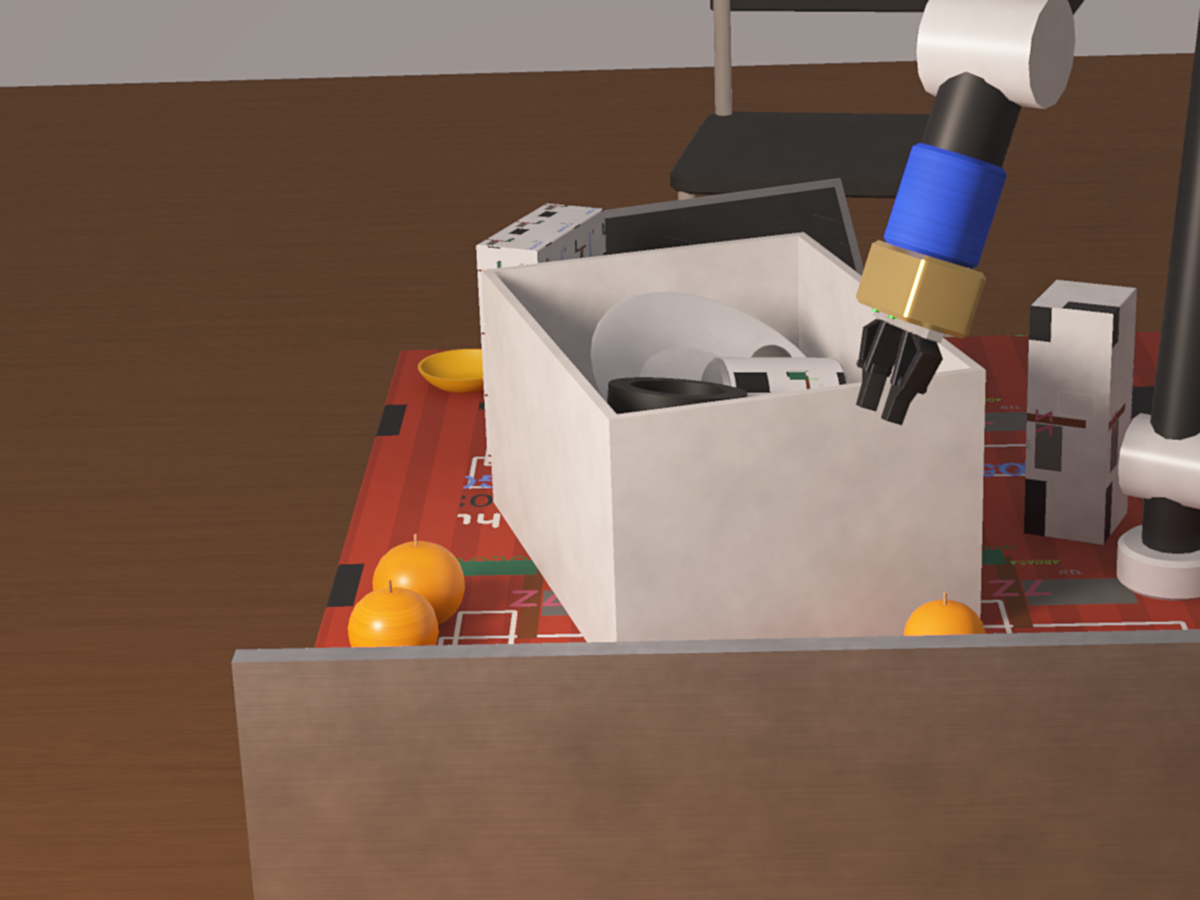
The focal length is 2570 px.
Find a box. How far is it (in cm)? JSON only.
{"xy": [1078, 409], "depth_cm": 215.6}
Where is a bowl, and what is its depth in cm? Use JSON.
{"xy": [455, 370], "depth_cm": 264.6}
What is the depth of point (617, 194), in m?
5.56
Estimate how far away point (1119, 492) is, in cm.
221.7
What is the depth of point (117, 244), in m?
5.33
